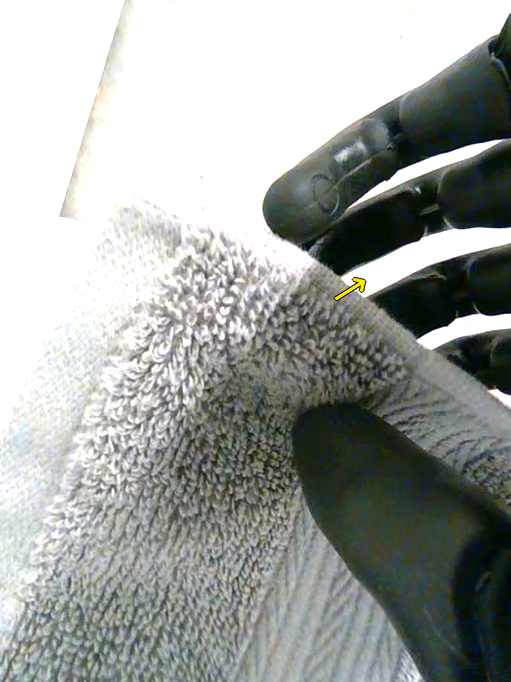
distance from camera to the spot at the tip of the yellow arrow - 25.6 inches.
